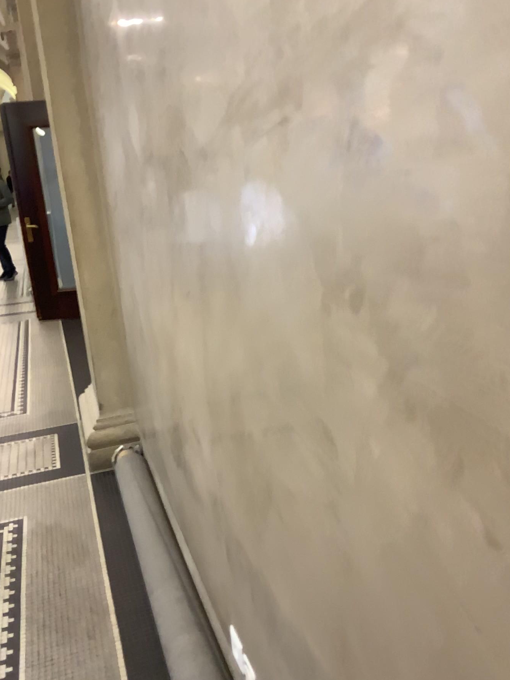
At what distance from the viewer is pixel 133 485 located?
8.91 feet

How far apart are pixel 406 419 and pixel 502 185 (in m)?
0.25

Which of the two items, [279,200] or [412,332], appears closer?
[412,332]

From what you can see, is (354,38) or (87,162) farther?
(87,162)

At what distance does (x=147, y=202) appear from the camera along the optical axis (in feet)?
5.90

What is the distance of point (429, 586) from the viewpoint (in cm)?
60

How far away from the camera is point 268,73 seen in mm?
789

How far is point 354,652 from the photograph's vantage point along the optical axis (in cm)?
81

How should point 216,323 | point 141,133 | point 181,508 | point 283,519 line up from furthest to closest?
point 181,508 > point 141,133 > point 216,323 > point 283,519

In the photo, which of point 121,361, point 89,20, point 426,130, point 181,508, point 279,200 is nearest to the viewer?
point 426,130

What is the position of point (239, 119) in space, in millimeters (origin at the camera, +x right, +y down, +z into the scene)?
(-24, -338, 928)

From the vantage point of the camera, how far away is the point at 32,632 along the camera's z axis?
2.08 meters

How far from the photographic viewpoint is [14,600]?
88.4 inches

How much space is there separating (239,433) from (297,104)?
2.26ft

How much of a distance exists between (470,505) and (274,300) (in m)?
0.47

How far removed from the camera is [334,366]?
0.74 metres

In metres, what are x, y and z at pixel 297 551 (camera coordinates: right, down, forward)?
(0.07, 0.35, 0.98)

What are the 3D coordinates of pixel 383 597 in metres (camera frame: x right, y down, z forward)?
(0.15, 0.30, 0.70)

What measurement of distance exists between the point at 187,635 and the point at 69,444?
1931 mm

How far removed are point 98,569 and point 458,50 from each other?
2364mm

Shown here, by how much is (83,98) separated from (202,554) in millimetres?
2214

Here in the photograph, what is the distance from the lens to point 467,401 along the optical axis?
496 millimetres

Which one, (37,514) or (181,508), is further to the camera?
(37,514)
